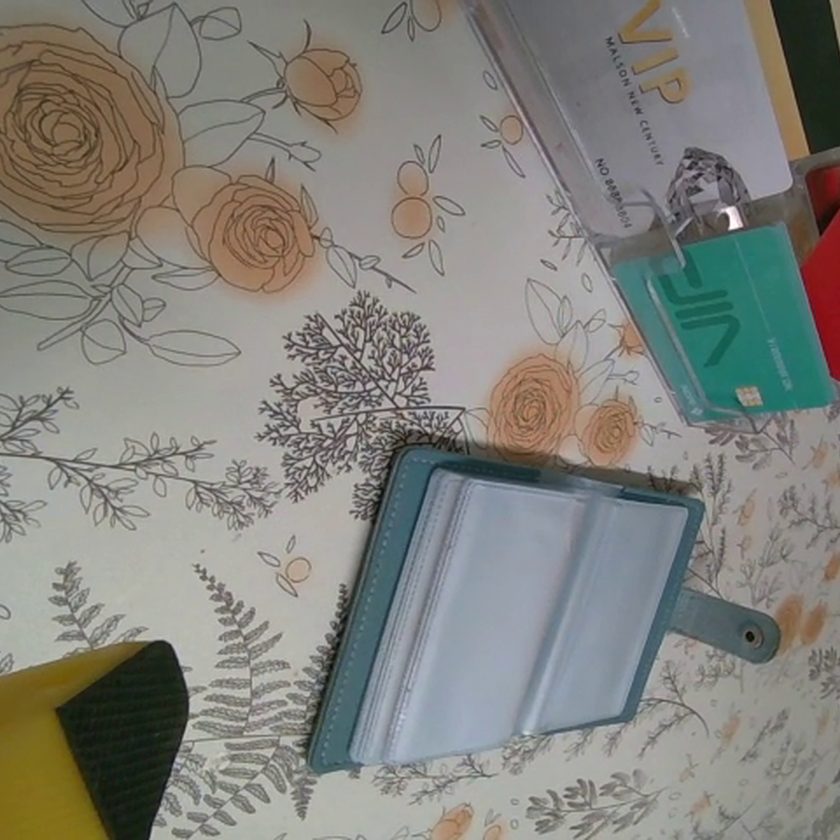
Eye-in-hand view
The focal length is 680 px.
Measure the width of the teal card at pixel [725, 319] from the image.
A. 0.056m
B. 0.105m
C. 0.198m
A
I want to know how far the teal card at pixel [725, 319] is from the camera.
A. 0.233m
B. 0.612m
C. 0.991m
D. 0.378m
A
